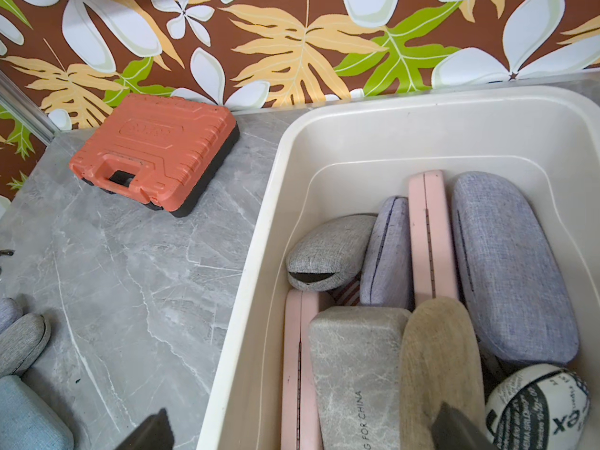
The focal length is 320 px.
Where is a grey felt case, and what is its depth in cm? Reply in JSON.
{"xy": [521, 314], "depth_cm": 20.1}
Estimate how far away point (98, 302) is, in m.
0.48
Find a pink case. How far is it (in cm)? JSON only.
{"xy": [429, 219], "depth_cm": 26.6}
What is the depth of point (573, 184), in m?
0.22
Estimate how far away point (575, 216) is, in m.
0.22
